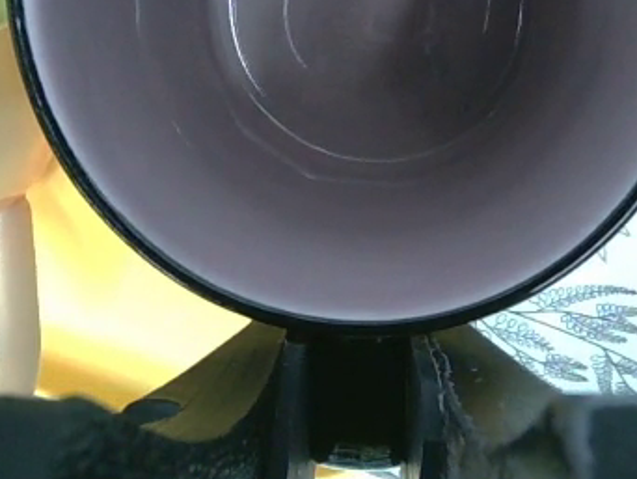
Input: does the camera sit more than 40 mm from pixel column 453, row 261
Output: yes
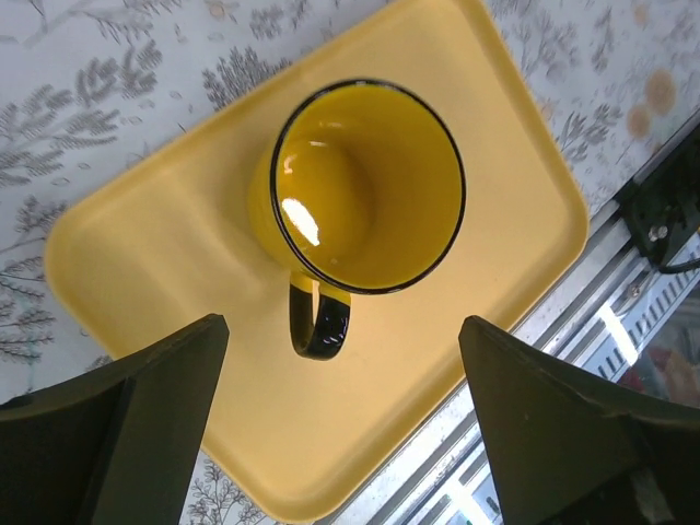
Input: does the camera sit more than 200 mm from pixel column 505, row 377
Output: no
